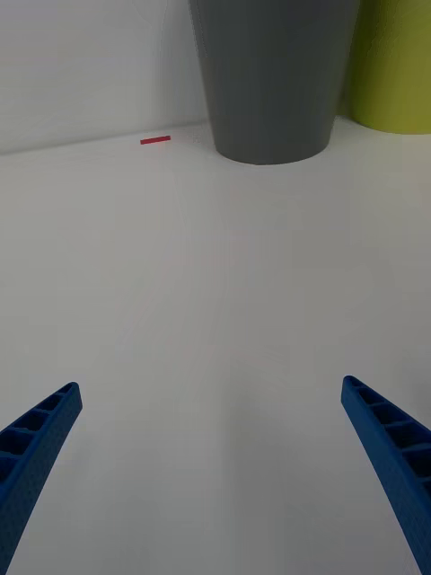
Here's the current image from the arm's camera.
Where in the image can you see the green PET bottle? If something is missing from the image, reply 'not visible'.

not visible

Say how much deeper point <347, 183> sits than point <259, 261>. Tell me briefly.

8.2 centimetres behind.

